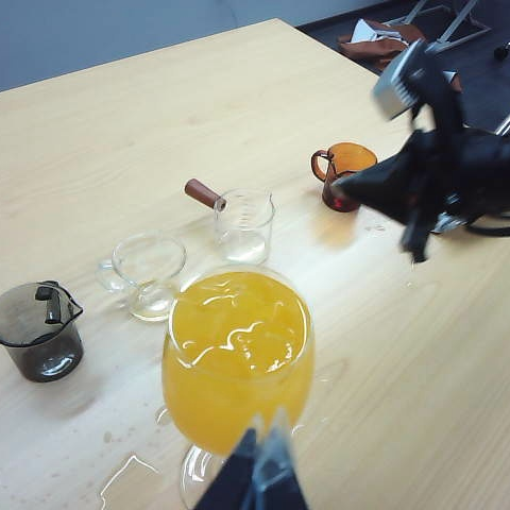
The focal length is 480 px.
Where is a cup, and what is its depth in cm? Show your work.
Location: (346, 158)
Edge pixels: (326, 204), (350, 143)
Size in pixels = √((350 - 326)² + (204 - 143)²) = 66 px
Actual size ≈ 7.8 cm
Distance from the camera = focal length × actual size / size in pixels = 480 × 7.8 / 66 = 56.7 cm
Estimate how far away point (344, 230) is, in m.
0.561
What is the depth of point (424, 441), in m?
0.401
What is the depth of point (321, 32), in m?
2.804
